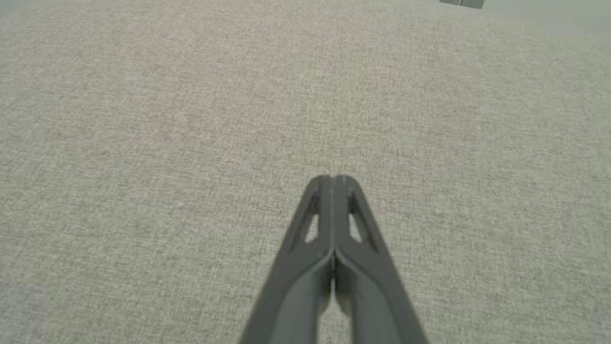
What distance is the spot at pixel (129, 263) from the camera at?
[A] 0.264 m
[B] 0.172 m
B
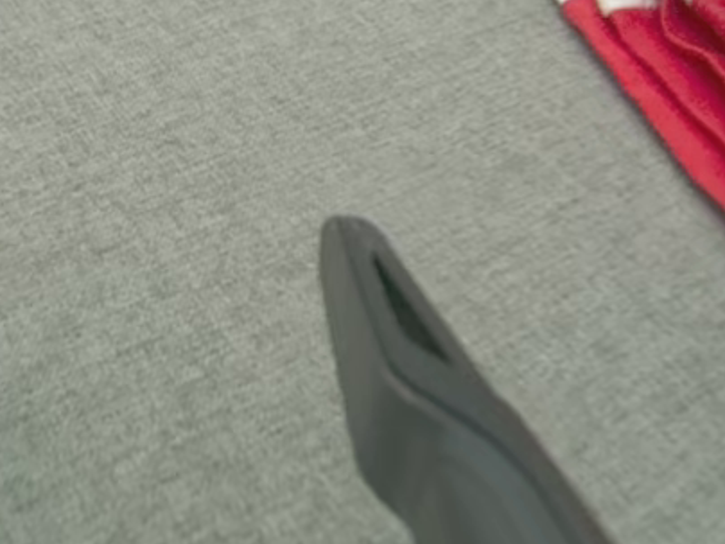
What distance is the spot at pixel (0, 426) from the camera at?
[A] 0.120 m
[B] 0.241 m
A
